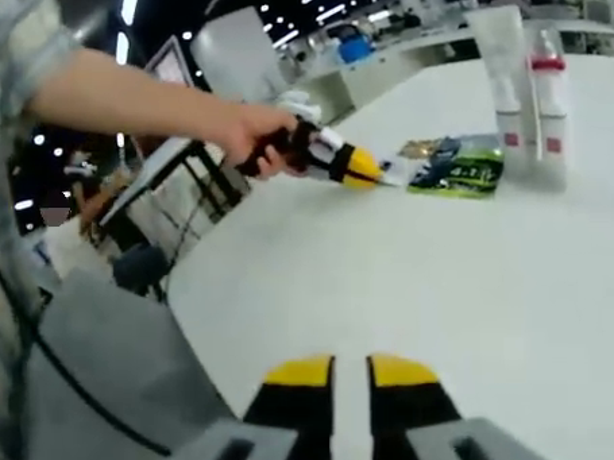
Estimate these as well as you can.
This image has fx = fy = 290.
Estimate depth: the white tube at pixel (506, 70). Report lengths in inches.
7.4
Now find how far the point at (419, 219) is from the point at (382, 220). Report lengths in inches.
1.7
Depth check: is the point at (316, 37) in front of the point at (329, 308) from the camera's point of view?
no
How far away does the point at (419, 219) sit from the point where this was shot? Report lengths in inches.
11.2
